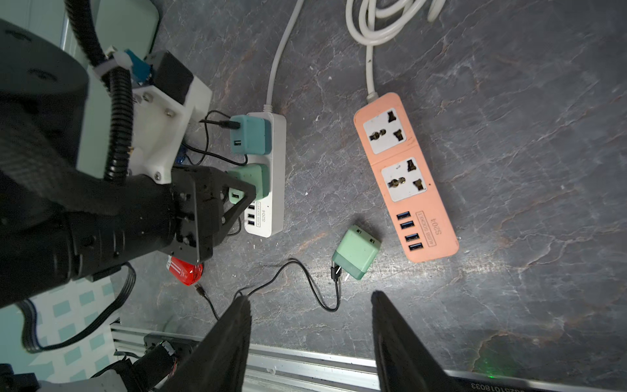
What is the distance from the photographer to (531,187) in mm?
202

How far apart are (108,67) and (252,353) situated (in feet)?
1.42

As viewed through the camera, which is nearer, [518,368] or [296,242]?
[518,368]

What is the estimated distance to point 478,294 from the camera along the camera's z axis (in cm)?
22.9

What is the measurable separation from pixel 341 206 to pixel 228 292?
271 millimetres

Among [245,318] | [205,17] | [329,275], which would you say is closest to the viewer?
[245,318]

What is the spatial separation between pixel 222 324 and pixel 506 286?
0.27m

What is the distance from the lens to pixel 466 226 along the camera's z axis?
22.8cm

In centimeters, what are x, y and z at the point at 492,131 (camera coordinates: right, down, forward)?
(17.7, -5.2, 21.0)

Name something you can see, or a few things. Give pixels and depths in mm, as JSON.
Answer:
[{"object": "white power strip", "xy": [276, 170], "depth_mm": 301}, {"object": "desk", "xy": [508, 170], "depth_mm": 208}, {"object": "loose mint adapter", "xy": [356, 251], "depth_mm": 256}, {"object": "orange power strip", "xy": [405, 176], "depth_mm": 220}]

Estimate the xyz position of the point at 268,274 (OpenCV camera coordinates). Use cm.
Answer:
(-6.4, 12.8, 35.4)

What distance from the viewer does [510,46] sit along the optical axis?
0.20m

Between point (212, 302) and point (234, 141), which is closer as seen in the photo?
point (234, 141)

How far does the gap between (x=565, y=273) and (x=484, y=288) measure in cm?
6.3

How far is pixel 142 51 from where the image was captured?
0.41m

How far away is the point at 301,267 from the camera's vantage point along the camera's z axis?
12.66 inches

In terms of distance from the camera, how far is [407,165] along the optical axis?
0.22 meters

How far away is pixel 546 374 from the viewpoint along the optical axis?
0.630ft
